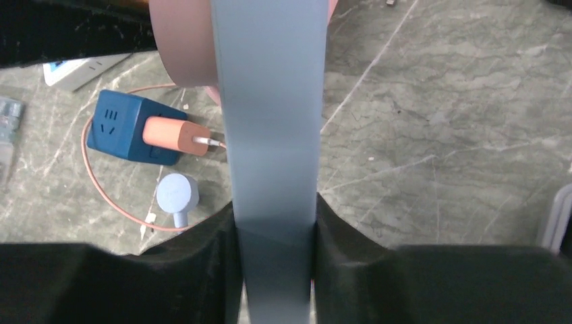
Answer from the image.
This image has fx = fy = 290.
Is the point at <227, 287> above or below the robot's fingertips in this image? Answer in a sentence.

In the image, the point at <227, 287> is below the robot's fingertips.

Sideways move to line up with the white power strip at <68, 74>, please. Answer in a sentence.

That's 27 centimeters left.

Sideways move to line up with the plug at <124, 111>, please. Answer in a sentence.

That's 15 centimeters left.

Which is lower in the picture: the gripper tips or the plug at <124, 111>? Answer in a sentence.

In the picture, the gripper tips appear lower than the plug at <124, 111>.

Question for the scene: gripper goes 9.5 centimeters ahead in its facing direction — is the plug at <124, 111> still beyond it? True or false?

true

